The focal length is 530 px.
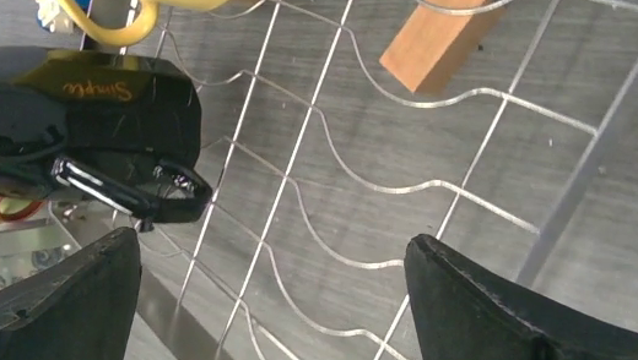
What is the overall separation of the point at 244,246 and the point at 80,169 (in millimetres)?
138

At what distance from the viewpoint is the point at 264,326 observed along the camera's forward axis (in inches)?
13.47

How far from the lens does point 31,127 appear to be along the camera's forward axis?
224 millimetres

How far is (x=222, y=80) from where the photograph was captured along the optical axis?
35.4cm

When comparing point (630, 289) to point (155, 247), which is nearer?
point (630, 289)

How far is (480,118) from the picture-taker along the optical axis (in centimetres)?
25.0

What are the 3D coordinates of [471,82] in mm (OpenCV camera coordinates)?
(70, -45, 251)

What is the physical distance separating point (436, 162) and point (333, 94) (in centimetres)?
7.2

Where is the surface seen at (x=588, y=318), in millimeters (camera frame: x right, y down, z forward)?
(44, 23, 90)

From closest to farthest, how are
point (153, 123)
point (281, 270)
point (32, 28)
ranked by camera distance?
point (153, 123) → point (281, 270) → point (32, 28)

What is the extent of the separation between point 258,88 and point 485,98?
14.5cm

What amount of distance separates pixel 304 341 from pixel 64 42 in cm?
36.4

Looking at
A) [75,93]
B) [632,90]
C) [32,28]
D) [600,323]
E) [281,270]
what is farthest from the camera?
[32,28]

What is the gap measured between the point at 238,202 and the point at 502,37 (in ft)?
0.624

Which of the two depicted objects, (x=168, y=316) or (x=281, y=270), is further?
(x=281, y=270)

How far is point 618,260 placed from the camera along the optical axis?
21.9 centimetres

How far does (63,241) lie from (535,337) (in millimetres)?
348

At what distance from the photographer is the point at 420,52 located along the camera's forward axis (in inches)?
9.41

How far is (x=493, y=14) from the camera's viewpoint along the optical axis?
235mm

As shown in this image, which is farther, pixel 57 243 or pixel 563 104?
pixel 57 243

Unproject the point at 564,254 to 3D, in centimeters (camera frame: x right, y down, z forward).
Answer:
(10.3, 3.1, 23.1)

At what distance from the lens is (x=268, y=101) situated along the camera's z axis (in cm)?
33.0

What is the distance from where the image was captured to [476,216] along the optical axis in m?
0.253
